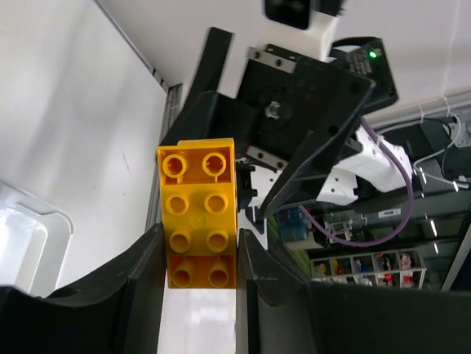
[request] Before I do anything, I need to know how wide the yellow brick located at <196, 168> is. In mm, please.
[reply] approx. 30 millimeters
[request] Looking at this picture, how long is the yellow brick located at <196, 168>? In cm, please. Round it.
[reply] approx. 6 centimeters
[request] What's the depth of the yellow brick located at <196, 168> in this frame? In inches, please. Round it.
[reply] approx. 5 inches
